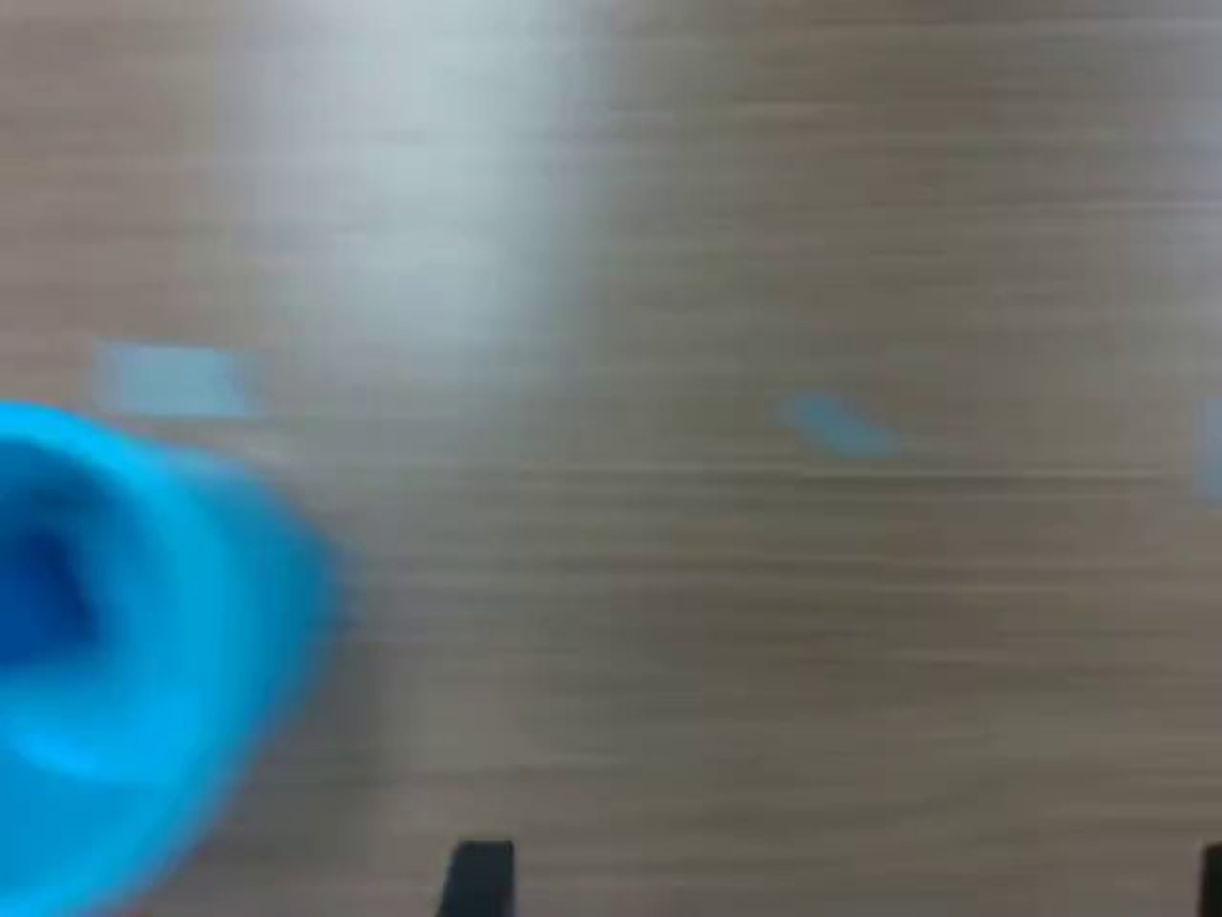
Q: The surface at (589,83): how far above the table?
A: Measured up from the table, the surface at (589,83) is at 0.0 cm.
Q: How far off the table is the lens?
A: The camera is 28.0 cm above the table.
